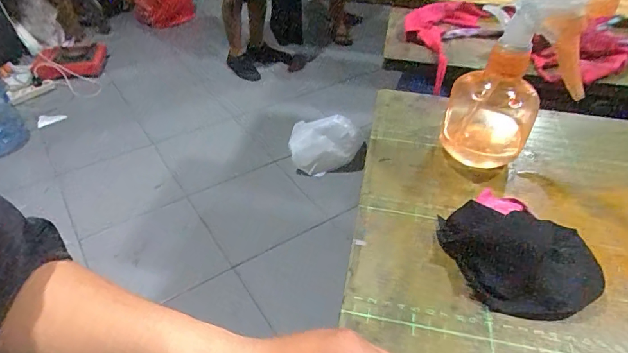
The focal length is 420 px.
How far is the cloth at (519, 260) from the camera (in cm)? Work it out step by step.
Edge pixels: (437, 242), (603, 274)
Physical size ≈ 12.8 cm
Apparent size = √((603 − 437)² + (274 − 242)²) = 169 px
Distance = focal length × physical size ÷ apparent size = 420 × 12.8 ÷ 169 = 31.8 cm
